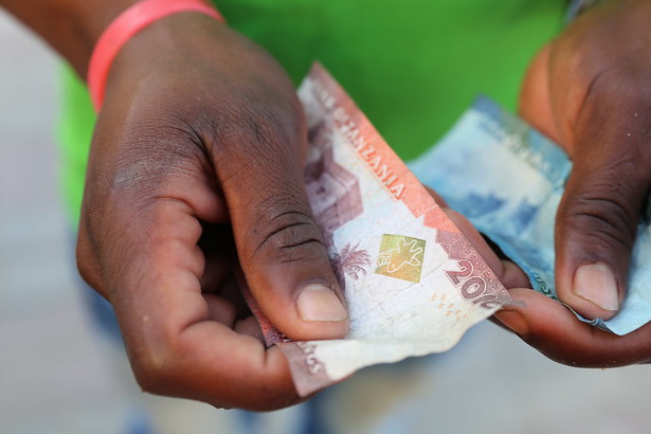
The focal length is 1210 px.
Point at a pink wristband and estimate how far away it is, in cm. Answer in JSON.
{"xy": [137, 25], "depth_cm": 35.2}
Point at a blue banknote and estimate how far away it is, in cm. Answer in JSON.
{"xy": [530, 200], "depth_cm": 37.3}
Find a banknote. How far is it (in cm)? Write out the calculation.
Location: (380, 249)
Opposite edges: (317, 65), (409, 354)
Size in the image = √((409 - 317)² + (354 - 65)²) = 303 px
Actual size ≈ 8.1 cm
Distance = focal length × actual size / size in the image = 1210 × 8.1 / 303 = 32.3 cm
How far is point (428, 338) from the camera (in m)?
0.302
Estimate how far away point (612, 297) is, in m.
0.315
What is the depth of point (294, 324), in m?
0.297
